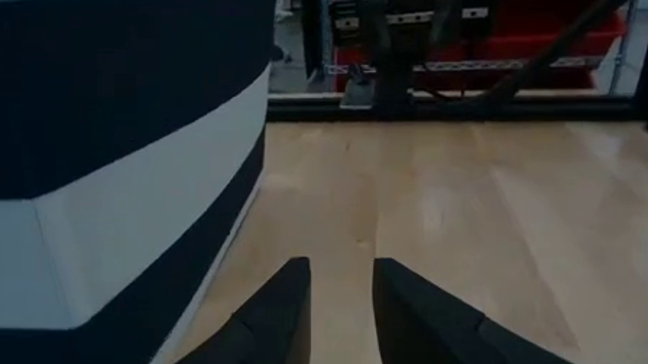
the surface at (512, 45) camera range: 197.2 centimeters
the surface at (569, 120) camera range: 68.9 centimeters
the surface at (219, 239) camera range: 36.0 centimeters
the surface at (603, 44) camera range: 186.8 centimeters
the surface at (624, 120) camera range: 68.0 centimeters
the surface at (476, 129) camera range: 67.4 centimeters
